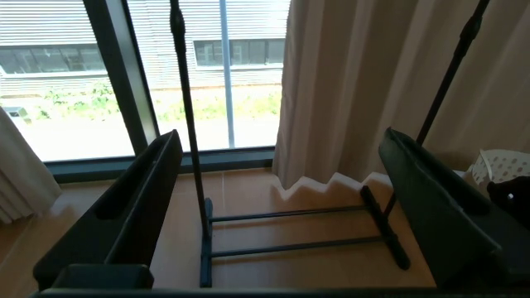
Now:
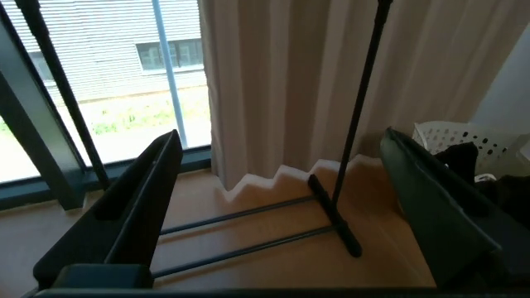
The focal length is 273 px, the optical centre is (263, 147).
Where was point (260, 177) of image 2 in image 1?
[315, 181]
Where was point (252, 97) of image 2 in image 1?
[322, 107]
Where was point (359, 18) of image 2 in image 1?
[437, 44]
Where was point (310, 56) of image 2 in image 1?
[383, 76]
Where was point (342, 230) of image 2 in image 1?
[391, 242]
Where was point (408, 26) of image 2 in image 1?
[487, 54]
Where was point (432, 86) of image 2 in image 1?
[503, 114]
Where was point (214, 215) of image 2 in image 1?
[270, 210]
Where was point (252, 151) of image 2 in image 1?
[312, 156]
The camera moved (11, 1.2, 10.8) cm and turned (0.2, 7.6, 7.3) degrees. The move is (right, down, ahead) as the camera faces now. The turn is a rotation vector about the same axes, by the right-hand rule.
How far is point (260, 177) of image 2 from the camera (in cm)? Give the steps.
In image 1: (315, 181)
Lens distortion: small
With the camera's turn undone = (315, 181) rotated by (-0.2, -7.6, -7.3) degrees = (282, 177)
Parallax in x = 282 - 260 = 22 px
Pixels from centre = 282 - 263 = 19 px
Depth = (focal length · move right - pixels from centre · move ahead) / parallax = (273 · 11 - 19 · 10.8) / 22 = (3003 - 205.2) / 22 = 2797.8 / 22 = 127.2 cm
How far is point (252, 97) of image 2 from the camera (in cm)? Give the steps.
In image 1: (322, 107)
Lens distortion: small
With the camera's turn undone = (322, 107) rotated by (-0.2, -7.6, -7.3) degrees = (280, 104)
Parallax in x = 280 - 252 = 28 px
Pixels from centre = 280 - 263 = 17 px
Depth = (focal length · move right - pixels from centre · move ahead) / parallax = (273 · 11 - 17 · 10.8) / 28 = (3003 - 183.6) / 28 = 2819.4 / 28 = 100.7 cm
